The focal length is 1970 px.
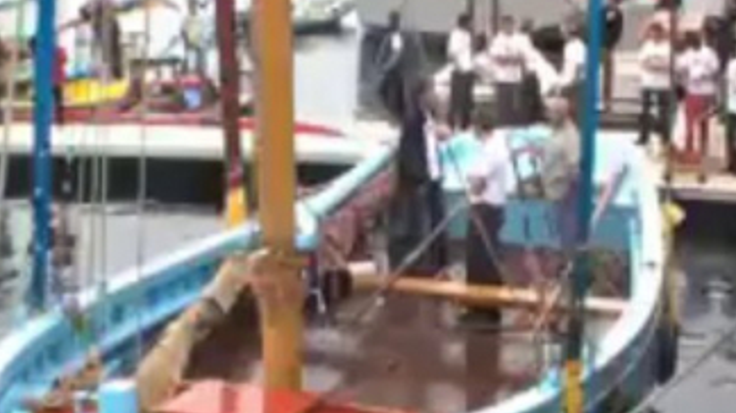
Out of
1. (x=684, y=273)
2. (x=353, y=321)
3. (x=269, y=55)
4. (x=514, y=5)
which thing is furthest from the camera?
(x=514, y=5)

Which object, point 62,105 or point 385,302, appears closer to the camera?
point 385,302

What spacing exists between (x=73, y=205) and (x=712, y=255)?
7241 mm

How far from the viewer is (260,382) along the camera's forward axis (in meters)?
12.0

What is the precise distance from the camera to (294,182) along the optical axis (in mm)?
11267

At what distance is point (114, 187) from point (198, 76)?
4038 mm

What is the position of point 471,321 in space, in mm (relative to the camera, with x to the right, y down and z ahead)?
(719, 799, 13770)

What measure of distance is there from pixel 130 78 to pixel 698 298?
8490 millimetres

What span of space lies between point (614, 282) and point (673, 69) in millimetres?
7841

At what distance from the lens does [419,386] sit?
1238 cm

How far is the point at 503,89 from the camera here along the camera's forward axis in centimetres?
2281

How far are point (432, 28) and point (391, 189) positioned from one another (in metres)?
20.0

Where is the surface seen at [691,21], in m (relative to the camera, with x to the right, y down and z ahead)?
(5.01, -2.86, 30.91)

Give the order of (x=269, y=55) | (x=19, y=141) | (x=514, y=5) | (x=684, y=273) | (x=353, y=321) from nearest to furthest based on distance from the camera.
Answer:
(x=269, y=55)
(x=353, y=321)
(x=684, y=273)
(x=19, y=141)
(x=514, y=5)

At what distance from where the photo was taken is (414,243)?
1524 centimetres

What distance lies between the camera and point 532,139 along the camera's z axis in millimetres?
15096

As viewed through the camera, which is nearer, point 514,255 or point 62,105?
point 514,255

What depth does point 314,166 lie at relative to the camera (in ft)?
83.7

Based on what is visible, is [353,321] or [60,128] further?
[60,128]

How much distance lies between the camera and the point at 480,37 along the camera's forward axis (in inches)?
1030

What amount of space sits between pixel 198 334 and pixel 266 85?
2334mm

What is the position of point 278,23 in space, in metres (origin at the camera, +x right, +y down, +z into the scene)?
(-0.49, -0.99, 10.70)

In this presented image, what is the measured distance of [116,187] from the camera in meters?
25.7
